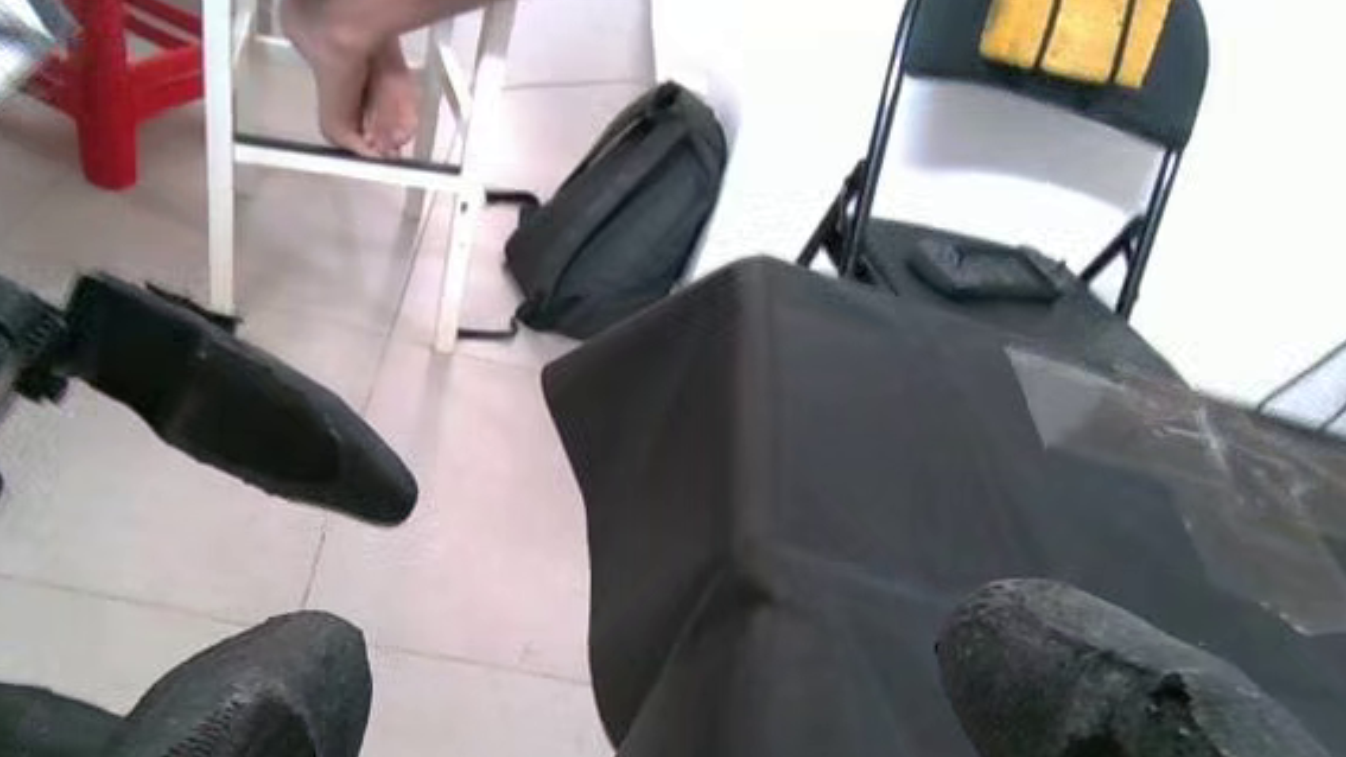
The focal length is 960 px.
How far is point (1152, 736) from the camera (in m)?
0.07
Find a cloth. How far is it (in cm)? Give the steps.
Location: (1083, 22)
Opposite edges: (993, 6), (1160, 27)
Size in pixels = sqrt((1160 - 993)^2 + (27 - 6)^2) = 168 px
Real size ≈ 21.6 cm
Distance = focal length * real size / size in pixels = 960 * 21.6 / 168 = 123.4 cm
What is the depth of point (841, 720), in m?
0.24
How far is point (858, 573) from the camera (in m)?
0.28
